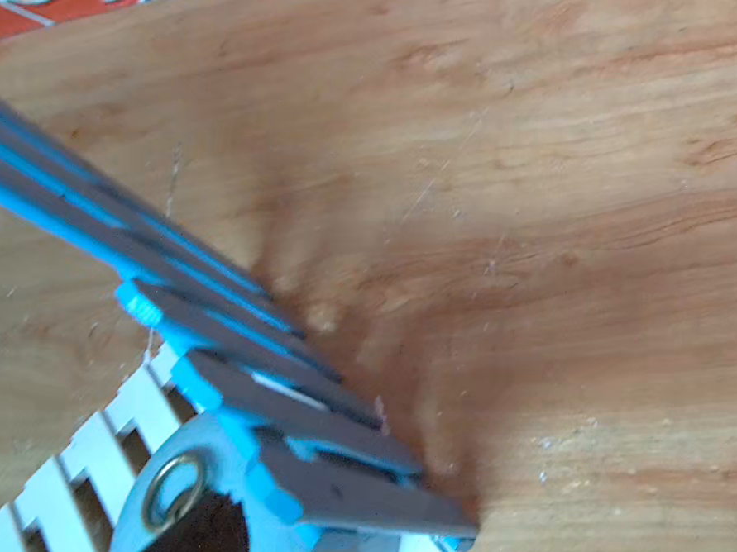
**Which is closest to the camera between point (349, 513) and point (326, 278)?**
point (349, 513)

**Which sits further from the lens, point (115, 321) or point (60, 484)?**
point (115, 321)

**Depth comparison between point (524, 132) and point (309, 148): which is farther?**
point (309, 148)

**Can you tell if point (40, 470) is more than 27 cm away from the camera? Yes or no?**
Yes

